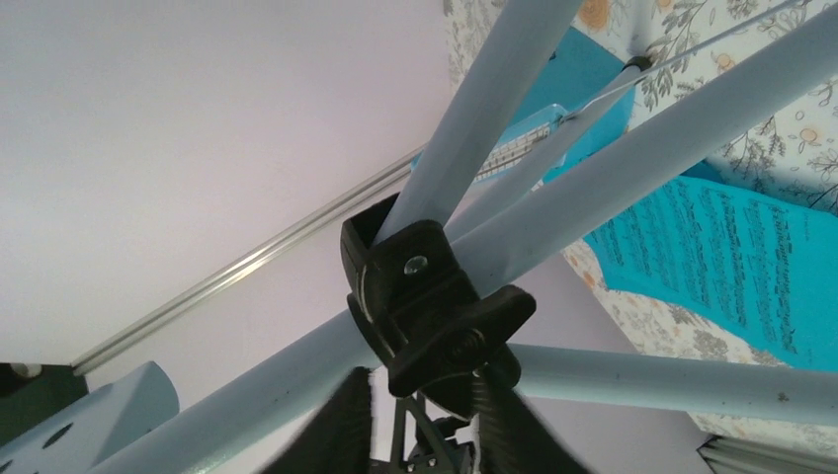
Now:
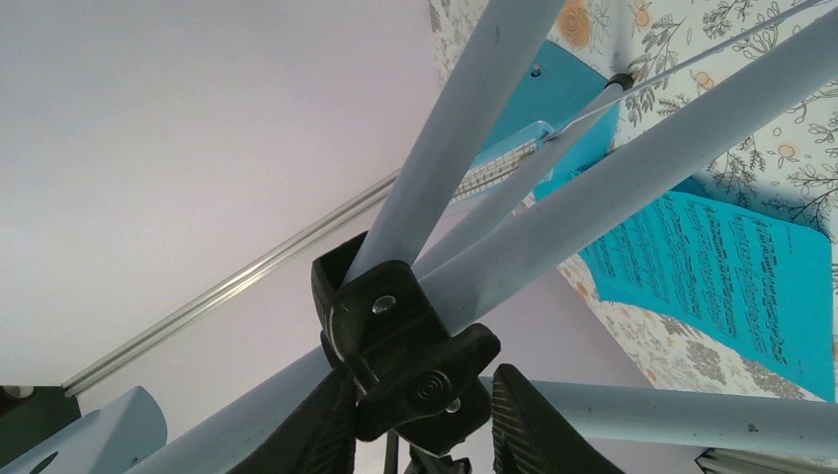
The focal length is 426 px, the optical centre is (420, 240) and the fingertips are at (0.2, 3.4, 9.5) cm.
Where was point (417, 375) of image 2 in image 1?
[452, 332]
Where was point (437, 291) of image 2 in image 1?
[467, 255]
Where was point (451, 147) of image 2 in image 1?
[490, 106]
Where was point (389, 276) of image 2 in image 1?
[423, 235]
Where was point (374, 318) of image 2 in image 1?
[404, 280]
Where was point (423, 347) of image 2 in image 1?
[455, 307]
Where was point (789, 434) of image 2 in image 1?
[819, 404]
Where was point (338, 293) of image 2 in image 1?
[371, 251]
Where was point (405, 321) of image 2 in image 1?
[436, 283]
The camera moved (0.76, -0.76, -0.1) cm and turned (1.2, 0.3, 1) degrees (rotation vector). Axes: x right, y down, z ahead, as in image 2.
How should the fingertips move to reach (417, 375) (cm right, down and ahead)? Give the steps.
Match in image 1: (452, 332)
Lens distortion: small
With the camera's turn undone = (452, 332) rotated by (-1.2, -0.3, -1) degrees = (452, 341)
Parallax in x = 452 − 417 = 35 px
Pixels from centre = 452 − 420 = 32 px
Depth = (focal length × move right − pixels from centre × move ahead) ÷ parallax = (426 × 0.76 − 32 × (-0.1)) ÷ 35 = (323.76 − (-3.2)) ÷ 35 = 326.96 ÷ 35 = 9.3 cm
Right of the camera = (x − centre x) × depth ÷ focal length = (417 − 420) × 9.3 ÷ 426 = -0.1 cm
Down from the camera = (y − centre y) × depth ÷ focal length = (375 − 240) × 9.3 ÷ 426 = 2.9 cm
Offset = (right, down, depth) − fingertips = (-0.1, 2.9, 9.3) − (0.2, 3.4, 9.5) = (-0.3, -0.5, -0.2) cm
Would the fingertips close on that exact spot? yes
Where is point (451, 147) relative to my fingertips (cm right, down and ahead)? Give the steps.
Match in image 1: (490, 106)
Lens distortion: small
With the camera's turn undone = (490, 106) rotated by (-1.2, -0.3, -1) degrees = (485, 115)
Parallax in x = 485 − 451 = 34 px
Pixels from centre = 485 − 420 = 65 px
Depth = (focal length × move right − pixels from centre × move ahead) ÷ parallax = (426 × 0.76 − 65 × (-0.1)) ÷ 34 = (323.76 − (-6.5)) ÷ 34 = 330.26 ÷ 34 = 9.7 cm
Right of the camera = (x − centre x) × depth ÷ focal length = (451 − 420) × 9.7 ÷ 426 = 0.7 cm
Down from the camera = (y − centre y) × depth ÷ focal length = (147 − 240) × 9.7 ÷ 426 = -2.1 cm
Offset = (right, down, depth) − fingertips = (0.7, -2.1, 9.7) − (0.2, 3.4, 9.5) = (0.5, -5.5, 0.2) cm
Would the fingertips close on that exact spot? no
